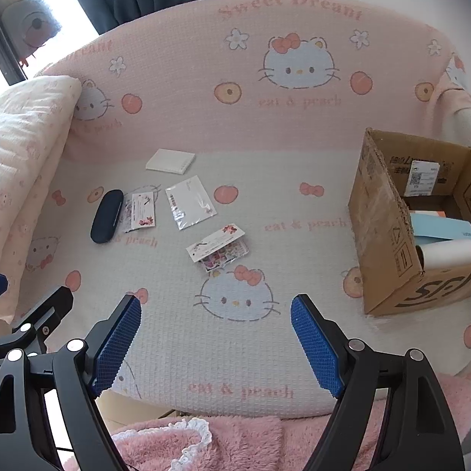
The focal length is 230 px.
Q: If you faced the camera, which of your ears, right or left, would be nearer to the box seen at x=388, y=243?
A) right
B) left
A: B
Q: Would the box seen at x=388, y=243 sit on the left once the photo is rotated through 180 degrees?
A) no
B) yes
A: B
